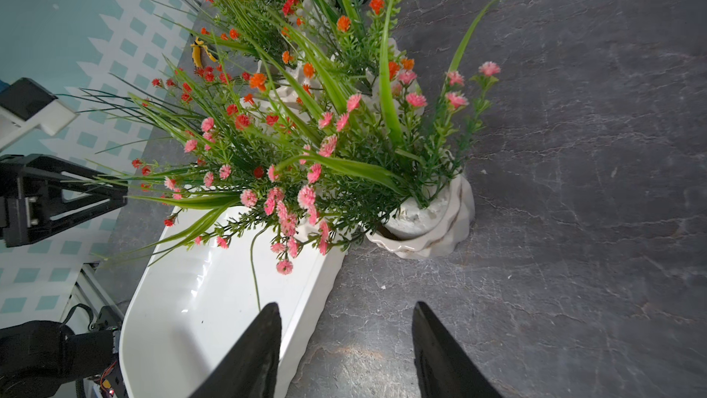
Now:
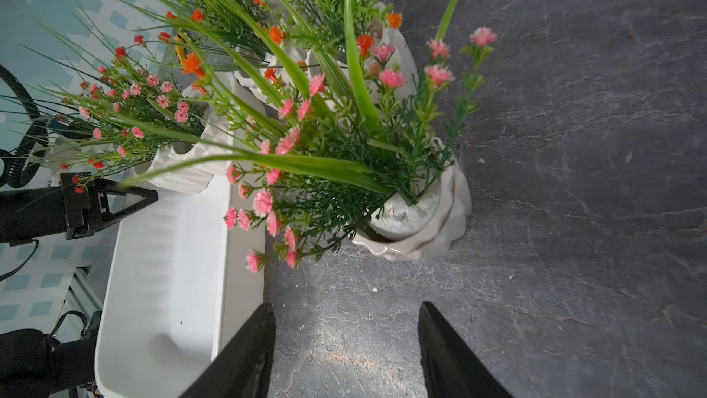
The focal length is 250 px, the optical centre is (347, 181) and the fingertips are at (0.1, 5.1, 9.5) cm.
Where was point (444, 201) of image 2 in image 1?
[452, 205]
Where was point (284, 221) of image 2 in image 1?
[321, 213]
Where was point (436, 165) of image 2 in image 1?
[447, 173]
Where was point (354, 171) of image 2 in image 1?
[383, 173]
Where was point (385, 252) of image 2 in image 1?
[399, 249]
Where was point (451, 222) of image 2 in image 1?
[458, 225]
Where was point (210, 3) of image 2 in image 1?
[244, 23]
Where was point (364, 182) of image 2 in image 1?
[389, 183]
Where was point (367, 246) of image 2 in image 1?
[383, 243]
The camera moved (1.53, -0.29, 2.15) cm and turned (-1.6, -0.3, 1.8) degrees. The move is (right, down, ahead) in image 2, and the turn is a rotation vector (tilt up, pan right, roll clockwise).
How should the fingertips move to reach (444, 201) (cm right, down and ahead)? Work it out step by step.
Same point in image 1: (452, 205)
Lens distortion: small, but non-square pixels can throw off triangulation
Estimated depth ≈ 14.1 cm
Right of the camera = (x - centre x) * depth / focal length = (444 - 347) * 14.1 / 250 = 5.5 cm
Down from the camera = (y - centre y) * depth / focal length = (201 - 181) * 14.1 / 250 = 1.1 cm
Offset = (right, down, depth) - fingertips = (5.5, 1.1, 14.1) - (0.1, 5.1, 9.5) = (5.4, -4.0, 4.6) cm
Between the fingers? no
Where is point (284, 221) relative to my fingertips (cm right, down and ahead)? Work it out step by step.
Same point in image 1: (321, 213)
Lens distortion: small
Corrected for the turn = (321, 213) rotated by (1.6, 0.3, -1.8) degrees = (323, 207)
Disparity in x = 323 - 284 = 39 px
Pixels from centre = 323 - 347 = -24 px
Depth = (focal length * move right - pixels from centre * move ahead) / disparity = (250 * 1.53 - (-24) * 2.15) / 39 = (382.5 - (-51.6)) / 39 = 434.1 / 39 = 11.1 cm
Right of the camera ≈ -2.8 cm
Down from the camera ≈ 1.6 cm
Offset = (right, down, depth) - fingertips = (-2.8, 1.6, 11.1) - (0.1, 5.1, 9.5) = (-2.9, -3.5, 1.6) cm
Between the fingers? no
